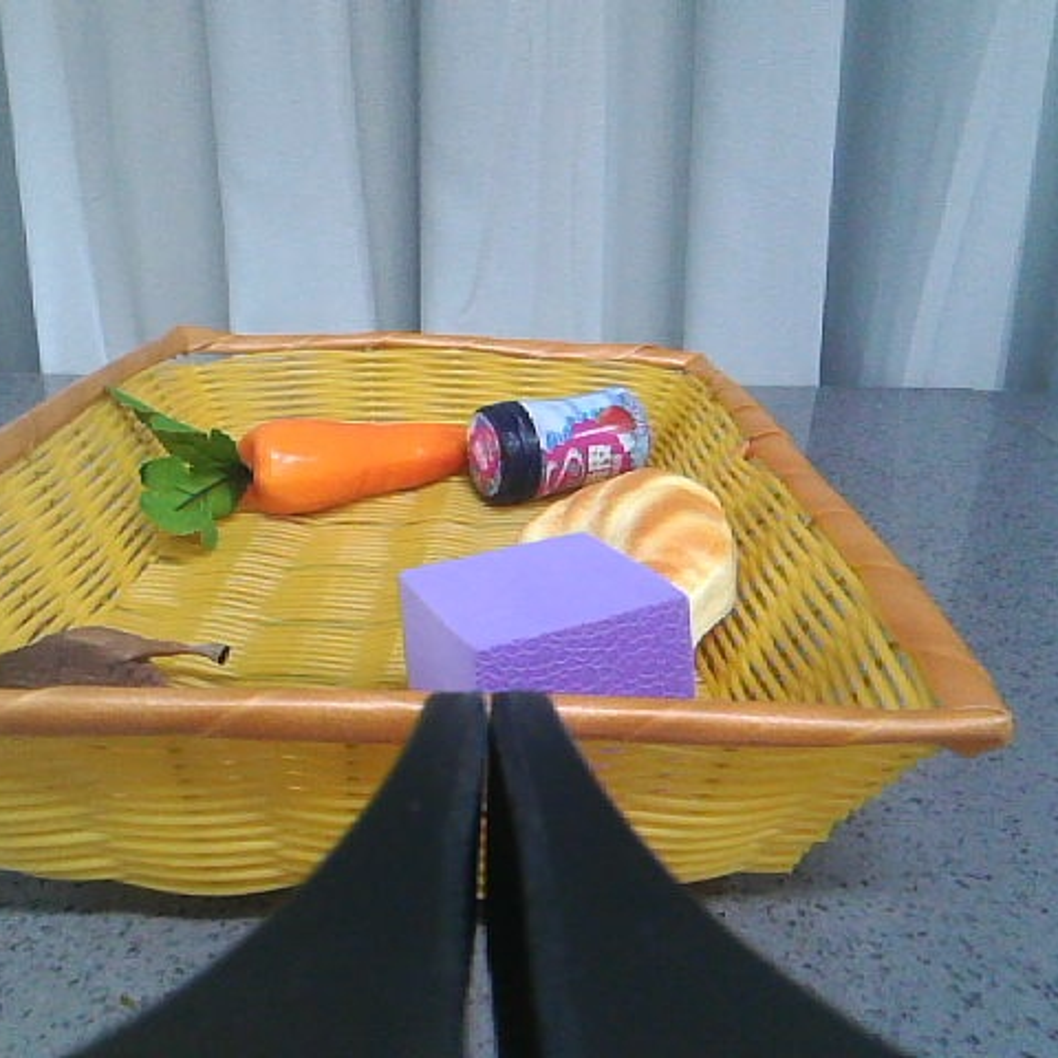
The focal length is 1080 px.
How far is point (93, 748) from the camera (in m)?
0.218
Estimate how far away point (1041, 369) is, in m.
0.760
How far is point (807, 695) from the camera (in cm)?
29.1
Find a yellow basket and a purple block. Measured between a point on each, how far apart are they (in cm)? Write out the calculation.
Yellow basket: at (221, 781), depth: about 22.5 cm
Purple block: at (554, 616), depth: about 26.0 cm
Gap in the image plane: about 7.7 cm
Depth gap = 26.0 - 22.5 = 3.5 cm
Total distance = sqrt(gap in the image plane^2 + depth gap^2) = sqrt(7.7^2 + 3.5^2) = 8.5 cm
